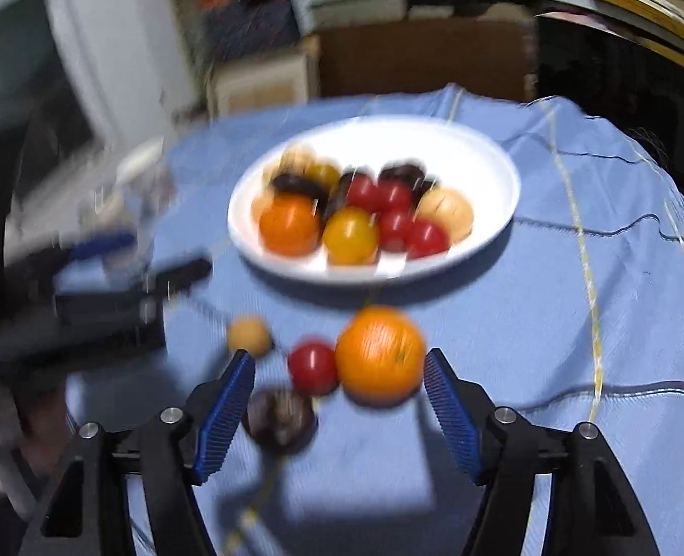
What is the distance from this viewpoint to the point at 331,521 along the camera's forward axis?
119 mm

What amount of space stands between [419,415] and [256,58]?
1493 millimetres

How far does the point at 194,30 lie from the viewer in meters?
1.087

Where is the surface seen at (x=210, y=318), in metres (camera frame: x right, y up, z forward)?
(-0.101, -0.031, 0.221)

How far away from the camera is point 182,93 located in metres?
1.216

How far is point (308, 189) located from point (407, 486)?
197 mm

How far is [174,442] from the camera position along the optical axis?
0.205ft

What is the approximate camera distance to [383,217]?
211mm

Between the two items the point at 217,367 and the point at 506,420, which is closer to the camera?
the point at 506,420

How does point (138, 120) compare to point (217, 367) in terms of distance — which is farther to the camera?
point (138, 120)

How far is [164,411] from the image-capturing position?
0.071m

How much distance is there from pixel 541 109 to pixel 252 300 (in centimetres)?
48.2

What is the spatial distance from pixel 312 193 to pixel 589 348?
21.0 cm

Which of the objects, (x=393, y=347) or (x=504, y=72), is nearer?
(x=393, y=347)

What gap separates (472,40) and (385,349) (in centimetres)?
119.8

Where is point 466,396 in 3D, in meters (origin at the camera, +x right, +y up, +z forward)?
(0.038, -0.036, 0.083)

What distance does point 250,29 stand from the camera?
1093mm

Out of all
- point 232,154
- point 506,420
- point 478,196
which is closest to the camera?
point 506,420

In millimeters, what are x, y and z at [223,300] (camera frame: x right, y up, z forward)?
(-94, -18, 232)

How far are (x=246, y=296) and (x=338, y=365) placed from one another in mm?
112

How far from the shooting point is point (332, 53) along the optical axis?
1025 mm

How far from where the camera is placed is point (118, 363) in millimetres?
91

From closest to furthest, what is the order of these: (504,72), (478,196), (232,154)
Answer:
1. (478,196)
2. (232,154)
3. (504,72)
